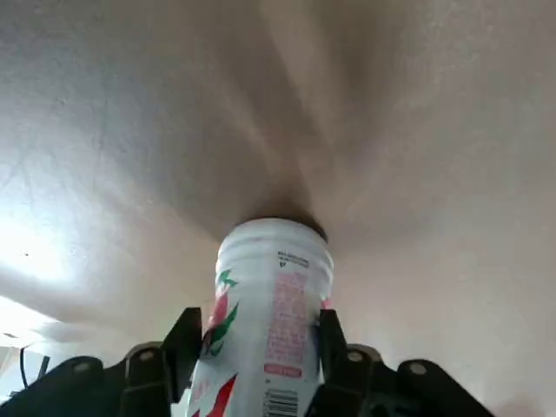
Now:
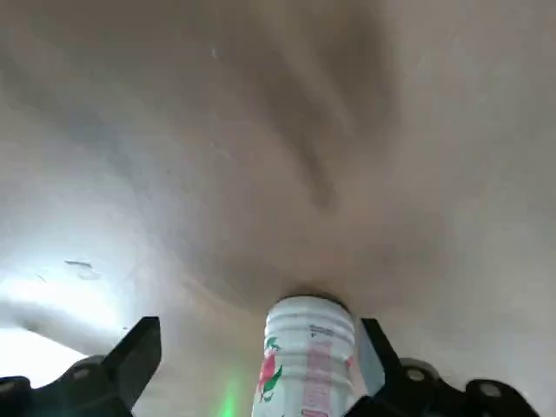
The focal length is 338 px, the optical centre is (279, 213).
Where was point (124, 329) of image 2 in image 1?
[28, 256]
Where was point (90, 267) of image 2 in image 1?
out of view
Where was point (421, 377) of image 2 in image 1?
on the gripper
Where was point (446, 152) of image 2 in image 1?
out of view
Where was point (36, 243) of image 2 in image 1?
out of view
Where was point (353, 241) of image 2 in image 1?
[355, 126]
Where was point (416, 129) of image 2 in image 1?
out of view
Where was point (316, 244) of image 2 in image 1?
[300, 129]
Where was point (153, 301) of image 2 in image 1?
[62, 218]
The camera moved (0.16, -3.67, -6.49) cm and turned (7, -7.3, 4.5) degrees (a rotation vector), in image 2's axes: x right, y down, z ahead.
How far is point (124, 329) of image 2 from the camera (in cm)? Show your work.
Match in image 1: (28, 256)
Lens distortion: small
With the camera's turn undone = (28, 256) rotated by (-7, 7.3, -4.5) degrees = (89, 311)
Disparity in x = 89 - 124 = -35 px
Pixels from centre = 89 - 279 = -190 px
Depth = (focal length * move right - pixels from centre * move ahead) / disparity = (338 * 0.16 - (-190) * (-6.49)) / (-35) = (54.08 - 1233.1) / (-35) = -1179.02 / (-35) = 33.7 cm
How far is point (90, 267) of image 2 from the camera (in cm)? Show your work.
Match in image 1: out of view, so can't triangulate
Estimated depth ≈ 25.5 cm
